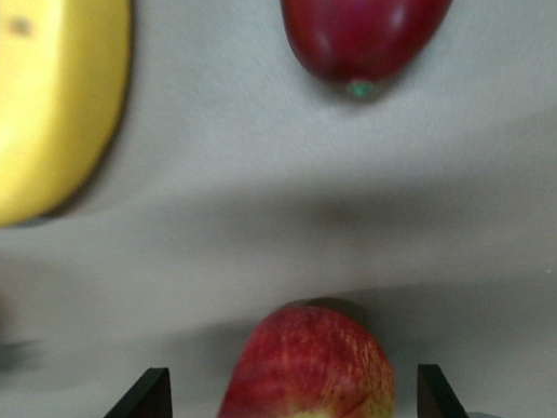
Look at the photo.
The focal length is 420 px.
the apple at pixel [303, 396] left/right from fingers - Right 4 mm.
